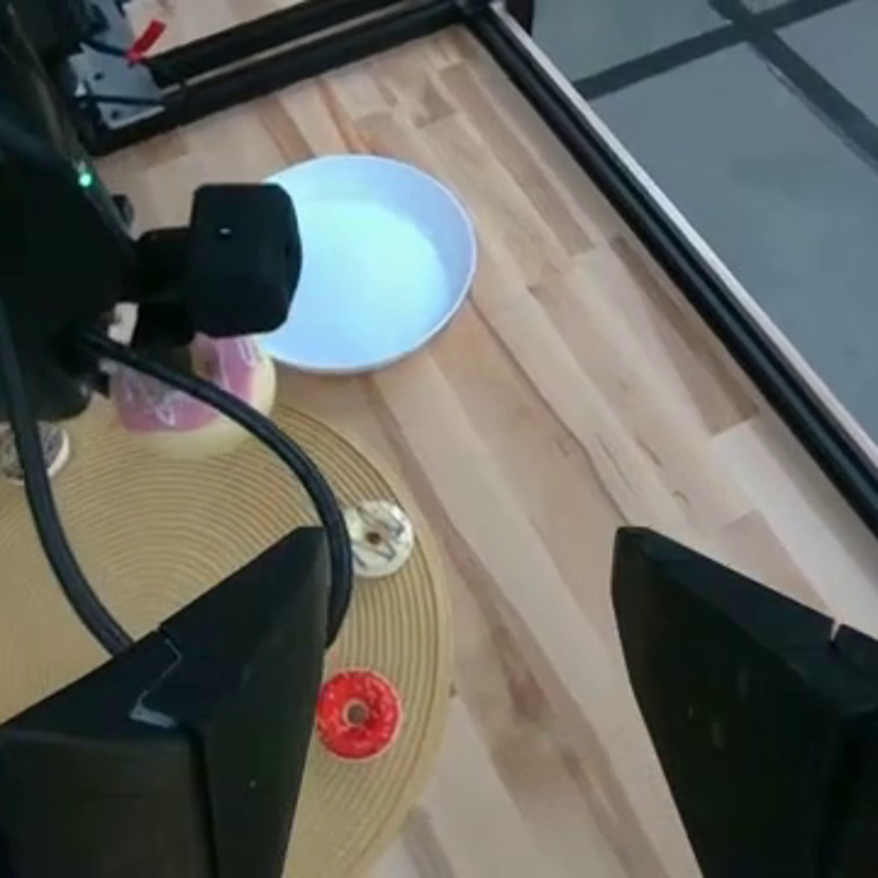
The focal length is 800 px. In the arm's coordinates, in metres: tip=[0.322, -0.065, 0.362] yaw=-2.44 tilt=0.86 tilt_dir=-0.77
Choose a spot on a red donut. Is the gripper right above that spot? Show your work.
Red donut: pixel (357, 706)
Going straight down, the gripper lands at: (502, 793)
Error right in the picture ≈ -0.079 m
Error up in the picture ≈ 0.043 m
Picture right, in the arm's axes = (cos(yaw), sin(yaw)) = (cos(-2.44), sin(-2.44)) = (-0.764, -0.645)
Picture up, in the arm's axes = (-sin(yaw), cos(yaw)) = (0.645, -0.764)
Move = error right × picture right + error up × picture up = -0.079 × (-0.764, -0.645) + 0.043 × (0.645, -0.764) = (0.088, 0.018) m
Target = tip + move = (0.322, -0.065) + (0.088, 0.018) = (0.410, -0.047) m
Distance to move = √(0.088² + 0.018²) = 0.090 m
Lined up (within 0.02 m)? 0.090 ≥ 0.02, so no
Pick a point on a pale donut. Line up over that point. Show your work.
Pale donut: pixel (174, 423)
Going straight down, the gripper lands at: (502, 793)
Error right in the picture ≈ -0.146 m
Error up in the picture ≈ 0.147 m
Picture right, in the arm's axes = (cos(yaw), sin(yaw)) = (cos(-2.44), sin(-2.44)) = (-0.764, -0.645)
Picture up, in the arm's axes = (-sin(yaw), cos(yaw)) = (0.645, -0.764)
Move = error right × picture right + error up × picture up = -0.146 × (-0.764, -0.645) + 0.147 × (0.645, -0.764) = (0.206, -0.018) m
Target = tip + move = (0.322, -0.065) + (0.206, -0.018) = (0.528, -0.083) m
Distance to move = √(0.206² + (-0.018)²) = 0.207 m
Lined up already (within 0.02 m)? 0.207 ≥ 0.02, so no
